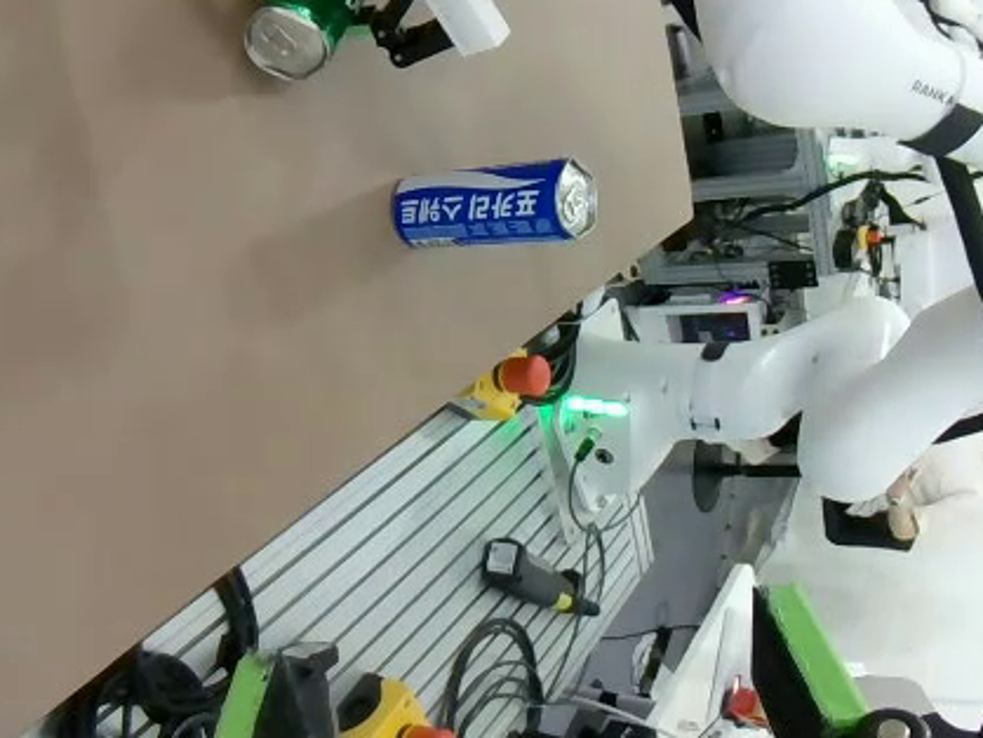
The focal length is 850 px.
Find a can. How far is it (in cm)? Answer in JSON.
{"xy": [523, 203], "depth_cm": 51.9}
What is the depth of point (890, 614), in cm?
332.2
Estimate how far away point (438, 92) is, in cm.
60.3
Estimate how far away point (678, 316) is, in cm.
328.5
